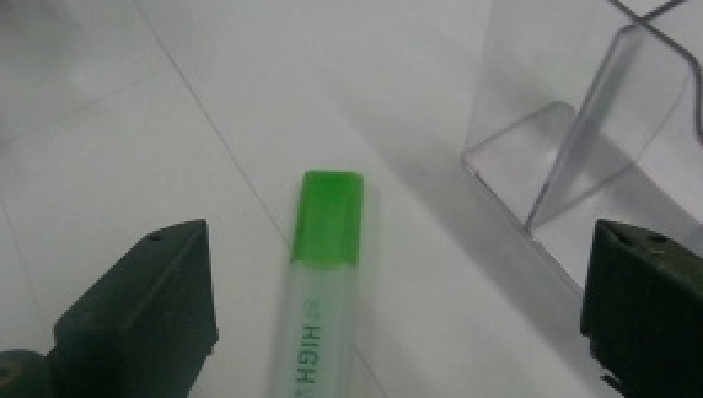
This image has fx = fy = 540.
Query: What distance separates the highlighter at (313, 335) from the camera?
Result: It's 17.0 cm away.
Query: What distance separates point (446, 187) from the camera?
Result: It's 21.4 cm away.
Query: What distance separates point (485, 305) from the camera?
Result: It's 18.7 cm away.
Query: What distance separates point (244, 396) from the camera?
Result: It's 17.6 cm away.
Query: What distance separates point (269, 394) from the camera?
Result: It's 17.6 cm away.
